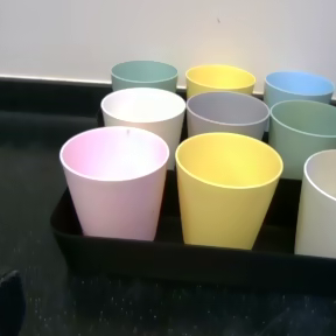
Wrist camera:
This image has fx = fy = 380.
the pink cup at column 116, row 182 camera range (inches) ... 9.4
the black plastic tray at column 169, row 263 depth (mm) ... 271
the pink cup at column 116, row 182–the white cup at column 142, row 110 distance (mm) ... 143
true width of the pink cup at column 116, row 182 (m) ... 0.066
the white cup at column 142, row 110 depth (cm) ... 36.4
